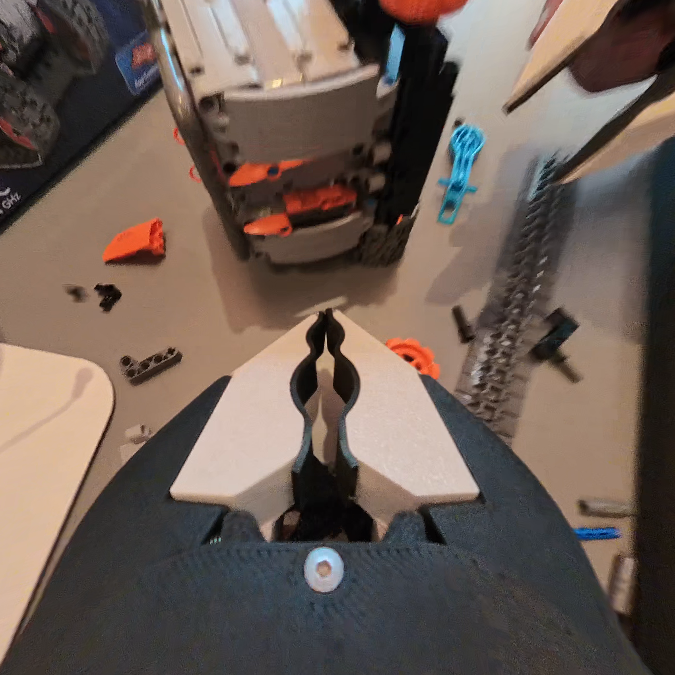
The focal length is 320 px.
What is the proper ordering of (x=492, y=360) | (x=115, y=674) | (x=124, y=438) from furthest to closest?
(x=492, y=360) → (x=124, y=438) → (x=115, y=674)

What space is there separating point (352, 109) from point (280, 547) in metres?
0.13

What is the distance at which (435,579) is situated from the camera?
0.05m

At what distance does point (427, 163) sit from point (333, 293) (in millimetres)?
90

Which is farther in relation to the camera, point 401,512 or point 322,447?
point 322,447

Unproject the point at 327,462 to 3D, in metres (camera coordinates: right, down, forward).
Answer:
(-0.006, 0.067, 0.169)

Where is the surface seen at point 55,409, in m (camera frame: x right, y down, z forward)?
(-0.156, 0.040, 0.170)

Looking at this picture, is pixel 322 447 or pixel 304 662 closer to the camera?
pixel 304 662

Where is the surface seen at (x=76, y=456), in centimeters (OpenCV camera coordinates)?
(-13.7, 6.3, 16.2)

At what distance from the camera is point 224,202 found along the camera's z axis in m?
0.14

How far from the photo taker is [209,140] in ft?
0.39

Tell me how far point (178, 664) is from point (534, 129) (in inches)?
14.86

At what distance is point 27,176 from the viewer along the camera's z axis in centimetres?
21.7

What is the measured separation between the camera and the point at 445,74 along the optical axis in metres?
0.12

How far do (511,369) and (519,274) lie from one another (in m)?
0.07

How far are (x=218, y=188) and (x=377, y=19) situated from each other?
88mm

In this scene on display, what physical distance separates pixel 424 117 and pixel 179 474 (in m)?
0.15

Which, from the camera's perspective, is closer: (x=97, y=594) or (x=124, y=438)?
(x=97, y=594)

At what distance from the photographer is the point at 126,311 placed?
0.653 feet

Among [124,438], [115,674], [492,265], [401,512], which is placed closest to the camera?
[115,674]

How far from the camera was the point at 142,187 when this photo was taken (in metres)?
0.24

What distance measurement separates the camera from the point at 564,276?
0.748 ft

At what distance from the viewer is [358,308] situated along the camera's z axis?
210 mm
